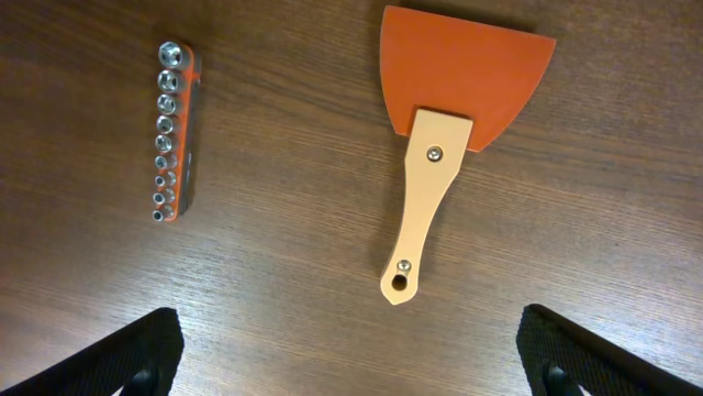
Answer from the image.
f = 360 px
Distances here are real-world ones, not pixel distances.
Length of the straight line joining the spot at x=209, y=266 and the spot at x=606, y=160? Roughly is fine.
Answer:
approximately 28 cm
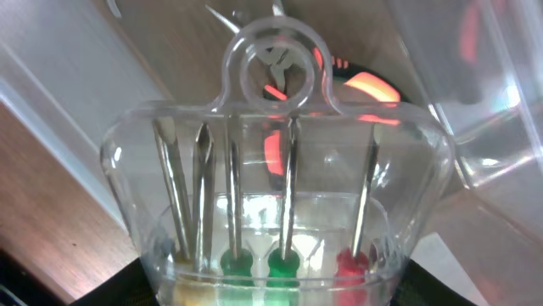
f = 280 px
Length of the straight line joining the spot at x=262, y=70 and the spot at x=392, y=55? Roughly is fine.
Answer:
approximately 9 cm
